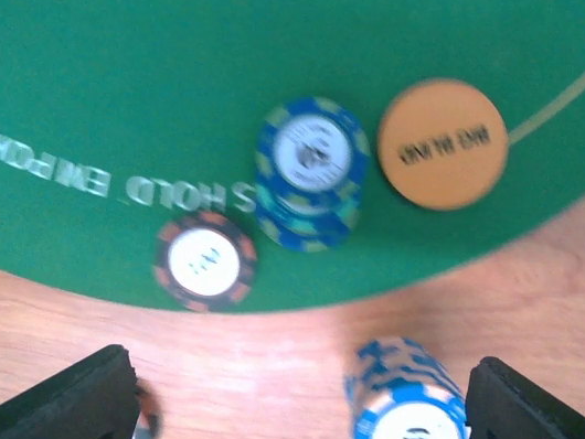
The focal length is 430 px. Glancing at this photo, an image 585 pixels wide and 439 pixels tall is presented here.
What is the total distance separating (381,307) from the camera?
180mm

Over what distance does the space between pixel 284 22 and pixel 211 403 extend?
161 mm

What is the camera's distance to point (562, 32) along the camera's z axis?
0.165m

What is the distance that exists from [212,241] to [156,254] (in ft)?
0.077

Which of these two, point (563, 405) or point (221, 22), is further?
point (221, 22)

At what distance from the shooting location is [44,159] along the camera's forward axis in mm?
179

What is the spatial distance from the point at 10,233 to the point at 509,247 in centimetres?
20.8

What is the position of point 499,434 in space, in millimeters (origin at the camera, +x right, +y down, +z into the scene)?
(39, 40, 79)

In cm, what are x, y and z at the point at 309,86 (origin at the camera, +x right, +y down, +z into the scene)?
(0.7, -5.3, 17.1)

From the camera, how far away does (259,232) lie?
6.97 inches

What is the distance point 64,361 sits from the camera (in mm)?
188

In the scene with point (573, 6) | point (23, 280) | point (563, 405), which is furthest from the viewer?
point (23, 280)

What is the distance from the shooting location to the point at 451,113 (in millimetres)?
166

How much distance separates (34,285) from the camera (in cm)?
18.6

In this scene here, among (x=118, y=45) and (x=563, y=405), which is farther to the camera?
(x=118, y=45)

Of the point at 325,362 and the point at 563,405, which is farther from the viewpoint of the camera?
the point at 325,362

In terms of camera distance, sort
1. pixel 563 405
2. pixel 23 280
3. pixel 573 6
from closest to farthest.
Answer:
pixel 563 405
pixel 573 6
pixel 23 280

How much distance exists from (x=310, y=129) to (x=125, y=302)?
10.5 centimetres

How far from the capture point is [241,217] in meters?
0.177

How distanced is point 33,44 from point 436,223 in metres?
0.177

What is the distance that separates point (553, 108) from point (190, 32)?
147 mm

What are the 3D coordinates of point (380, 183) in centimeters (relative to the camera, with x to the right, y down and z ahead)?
(3.5, -1.4, 17.3)

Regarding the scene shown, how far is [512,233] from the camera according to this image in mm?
173
